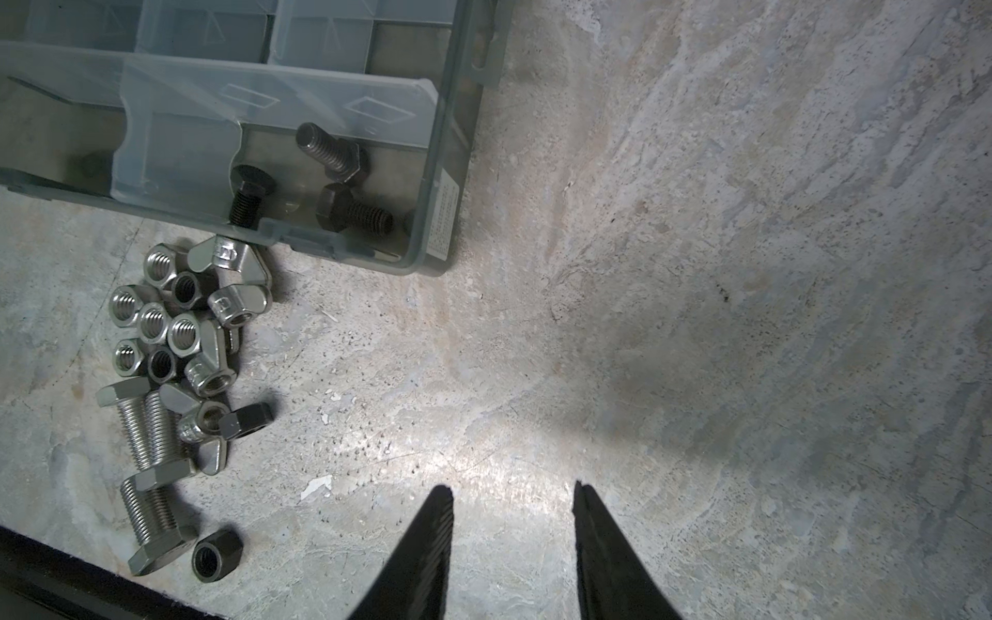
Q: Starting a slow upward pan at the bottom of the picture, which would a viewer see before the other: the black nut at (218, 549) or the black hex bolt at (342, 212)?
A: the black nut
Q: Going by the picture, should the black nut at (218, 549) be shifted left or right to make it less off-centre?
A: right
